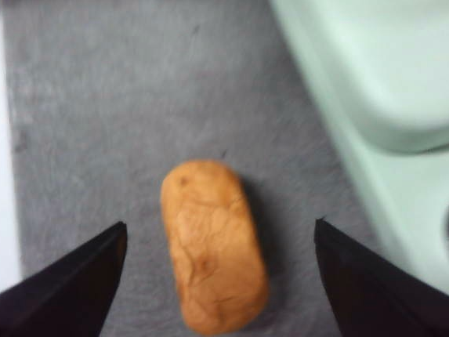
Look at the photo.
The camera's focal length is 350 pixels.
Input: Would the tool's pointing direction hit within 3 cm of the brown potato at (222,280)? Return a boolean.
Output: False
Input: How far forward is the brown potato at (222,280), measured from the fingertips along where the gripper points? In centimeters, please.
Output: Approx. 2.6 cm.
